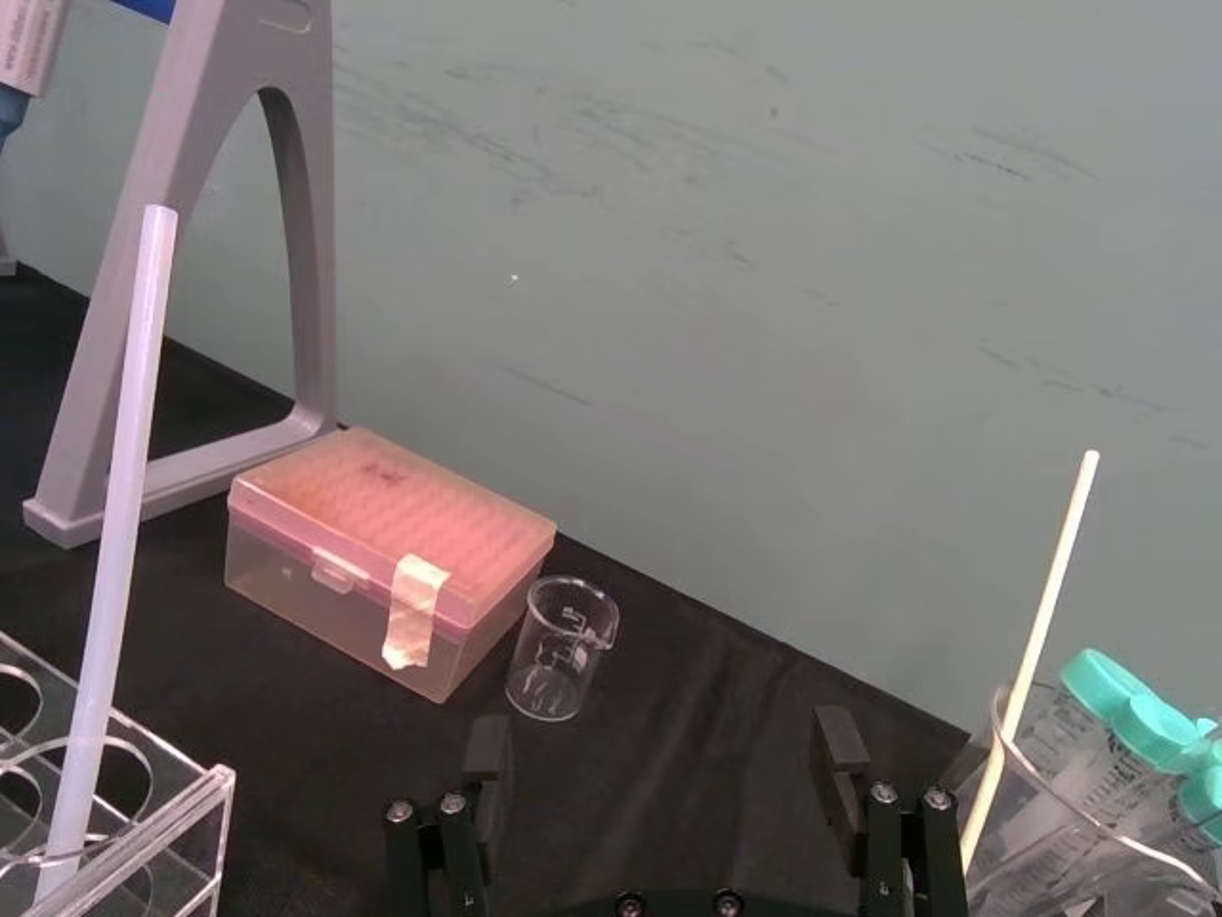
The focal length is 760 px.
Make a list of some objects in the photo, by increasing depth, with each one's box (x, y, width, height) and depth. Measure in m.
- white plastic rod: [36, 206, 142, 694], 0.173 m
- gray pipette stand: [25, 0, 311, 546], 0.275 m
- pink pipette tip box: [225, 428, 331, 275], 0.286 m
- small glass beaker: [506, 575, 113, 147], 0.332 m

